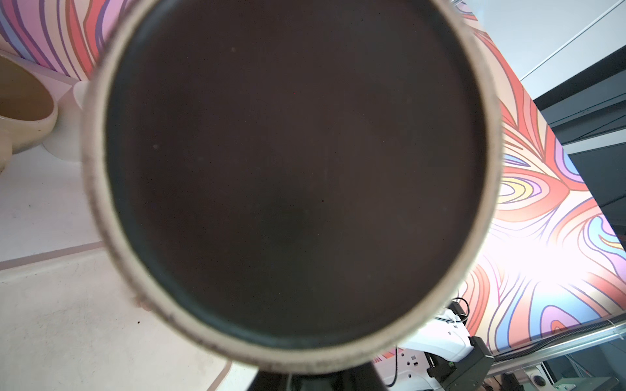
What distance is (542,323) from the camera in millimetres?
659

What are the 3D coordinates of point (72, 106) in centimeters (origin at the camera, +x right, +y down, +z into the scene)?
(-30.9, -10.2, 27.8)

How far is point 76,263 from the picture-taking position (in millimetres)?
287

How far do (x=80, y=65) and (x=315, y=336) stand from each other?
2.025ft

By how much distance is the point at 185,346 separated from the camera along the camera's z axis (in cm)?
36.2

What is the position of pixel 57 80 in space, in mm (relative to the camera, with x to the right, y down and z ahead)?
(-441, -178, 374)

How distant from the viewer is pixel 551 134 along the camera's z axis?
0.645 metres

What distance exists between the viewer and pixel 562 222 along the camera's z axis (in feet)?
2.109

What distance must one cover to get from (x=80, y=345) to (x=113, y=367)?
4.7cm

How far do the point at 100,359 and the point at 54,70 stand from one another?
463 mm

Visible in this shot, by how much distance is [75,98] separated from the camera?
0.911 feet

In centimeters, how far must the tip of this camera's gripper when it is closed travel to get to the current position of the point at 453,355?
39.8

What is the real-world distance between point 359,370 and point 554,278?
93.8cm

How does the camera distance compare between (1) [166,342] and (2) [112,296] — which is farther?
(1) [166,342]

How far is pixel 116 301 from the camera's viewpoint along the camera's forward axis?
0.307 m

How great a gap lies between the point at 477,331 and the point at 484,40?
0.869 metres

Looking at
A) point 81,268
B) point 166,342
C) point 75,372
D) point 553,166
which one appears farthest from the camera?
point 553,166

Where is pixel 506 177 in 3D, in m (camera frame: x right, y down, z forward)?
(0.591, -0.041, 0.673)

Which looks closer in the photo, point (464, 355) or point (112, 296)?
point (112, 296)

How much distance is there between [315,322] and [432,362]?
458 millimetres

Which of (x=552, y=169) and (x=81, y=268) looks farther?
(x=552, y=169)

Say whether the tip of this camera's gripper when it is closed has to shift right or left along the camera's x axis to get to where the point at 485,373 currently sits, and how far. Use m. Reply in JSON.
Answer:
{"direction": "right", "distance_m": 0.277}

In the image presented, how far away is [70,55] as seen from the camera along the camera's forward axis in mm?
389

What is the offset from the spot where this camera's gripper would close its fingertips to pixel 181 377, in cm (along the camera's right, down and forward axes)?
(-20.5, 21.8, 24.3)

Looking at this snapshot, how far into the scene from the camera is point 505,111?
26.53 inches

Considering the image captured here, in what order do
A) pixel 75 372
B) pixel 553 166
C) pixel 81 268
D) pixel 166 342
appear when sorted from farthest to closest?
pixel 553 166, pixel 166 342, pixel 81 268, pixel 75 372

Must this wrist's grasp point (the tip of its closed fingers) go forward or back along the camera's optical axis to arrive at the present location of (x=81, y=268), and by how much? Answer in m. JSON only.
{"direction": "forward", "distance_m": 0.195}
